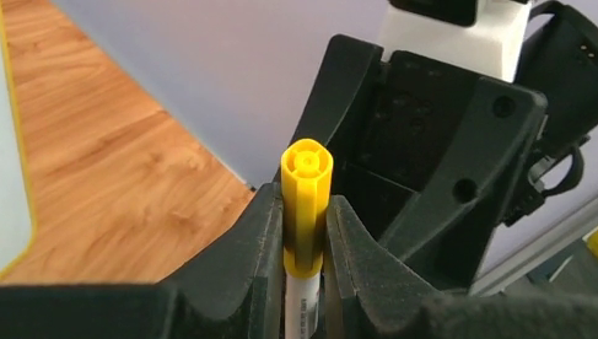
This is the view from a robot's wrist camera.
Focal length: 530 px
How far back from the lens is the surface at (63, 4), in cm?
It's about 87.3 cm away.
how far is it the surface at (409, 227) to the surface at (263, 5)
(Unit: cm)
Best guess: 67.1 cm.
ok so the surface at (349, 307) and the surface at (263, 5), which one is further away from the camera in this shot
It's the surface at (263, 5).
